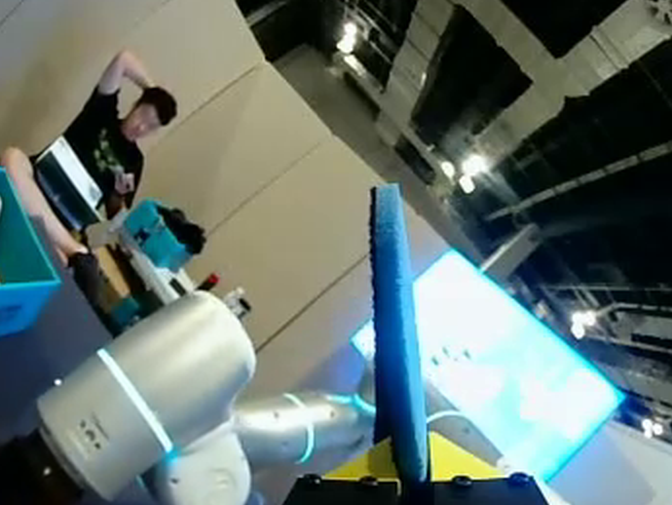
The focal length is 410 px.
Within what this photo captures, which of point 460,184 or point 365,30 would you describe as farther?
point 460,184

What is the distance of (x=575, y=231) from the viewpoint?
5.011 metres

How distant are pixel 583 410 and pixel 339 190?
1733mm

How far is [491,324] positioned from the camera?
1.578 m

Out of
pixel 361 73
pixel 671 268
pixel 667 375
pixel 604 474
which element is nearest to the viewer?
pixel 604 474

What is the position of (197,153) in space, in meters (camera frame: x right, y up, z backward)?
(-0.905, 0.631, -2.500)

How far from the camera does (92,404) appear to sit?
0.796 ft

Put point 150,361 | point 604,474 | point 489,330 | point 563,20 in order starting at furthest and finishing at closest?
point 563,20 > point 604,474 > point 489,330 > point 150,361

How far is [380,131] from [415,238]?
5.340 m

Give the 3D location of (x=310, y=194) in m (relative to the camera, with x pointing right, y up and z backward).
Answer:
(-0.154, 0.340, -2.406)

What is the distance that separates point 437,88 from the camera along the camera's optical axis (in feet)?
18.274

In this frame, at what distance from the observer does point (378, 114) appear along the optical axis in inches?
276.22

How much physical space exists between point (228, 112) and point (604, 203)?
14.117ft

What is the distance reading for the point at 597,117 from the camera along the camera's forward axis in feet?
11.745

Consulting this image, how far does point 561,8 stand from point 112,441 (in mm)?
4249

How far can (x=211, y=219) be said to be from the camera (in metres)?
2.406

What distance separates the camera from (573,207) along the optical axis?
4.777 meters

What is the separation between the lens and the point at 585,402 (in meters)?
1.243

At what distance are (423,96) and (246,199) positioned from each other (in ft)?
14.360

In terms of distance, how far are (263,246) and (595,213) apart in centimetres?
426.0

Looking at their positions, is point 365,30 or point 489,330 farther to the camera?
point 365,30

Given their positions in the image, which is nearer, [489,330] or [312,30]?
[489,330]

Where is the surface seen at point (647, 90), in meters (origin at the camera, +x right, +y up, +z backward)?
(2.791, 1.602, -2.814)
